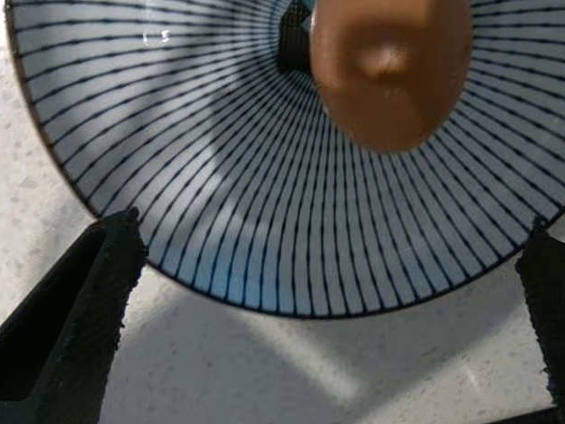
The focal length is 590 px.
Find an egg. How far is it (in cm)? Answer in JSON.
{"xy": [391, 53], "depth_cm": 14.7}
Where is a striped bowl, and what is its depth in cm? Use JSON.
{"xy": [237, 171], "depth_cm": 19.7}
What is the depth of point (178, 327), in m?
0.237
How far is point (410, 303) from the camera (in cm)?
20.5
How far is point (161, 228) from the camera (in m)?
0.191
